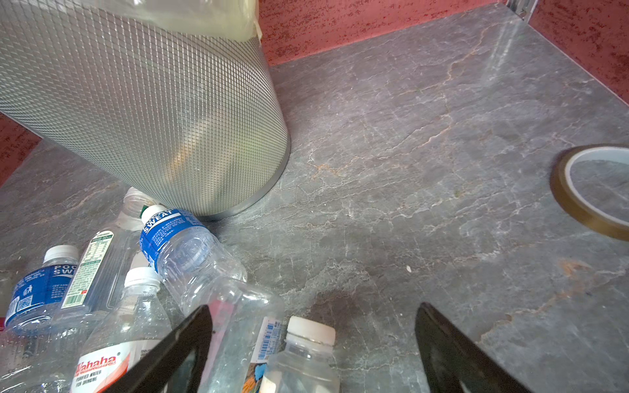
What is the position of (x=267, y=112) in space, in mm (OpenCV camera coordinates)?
(-53, -89, 269)

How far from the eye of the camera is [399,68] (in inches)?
15.00

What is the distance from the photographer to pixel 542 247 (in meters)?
0.201

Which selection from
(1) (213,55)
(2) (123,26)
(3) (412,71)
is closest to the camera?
(2) (123,26)

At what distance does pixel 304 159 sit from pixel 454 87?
24.5 cm

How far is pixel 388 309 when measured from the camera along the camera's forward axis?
0.205 m

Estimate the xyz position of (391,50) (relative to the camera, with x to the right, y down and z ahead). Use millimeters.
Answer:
(152, -246, 413)

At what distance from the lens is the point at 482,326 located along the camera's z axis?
183 millimetres

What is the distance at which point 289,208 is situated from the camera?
11.39 inches

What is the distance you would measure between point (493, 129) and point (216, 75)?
0.322 m

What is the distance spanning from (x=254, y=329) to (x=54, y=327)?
226 millimetres

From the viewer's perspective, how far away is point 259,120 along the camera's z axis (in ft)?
0.839

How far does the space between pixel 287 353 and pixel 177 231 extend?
159 mm

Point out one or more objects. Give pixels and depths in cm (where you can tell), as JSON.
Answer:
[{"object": "tape roll", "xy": [592, 191]}, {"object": "white-capped bottle", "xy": [307, 360], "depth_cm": 16.6}]

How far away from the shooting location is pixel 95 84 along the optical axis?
14.8 cm

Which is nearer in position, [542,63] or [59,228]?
[542,63]

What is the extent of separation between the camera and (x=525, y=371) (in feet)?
0.538

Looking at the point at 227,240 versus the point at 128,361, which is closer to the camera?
the point at 128,361
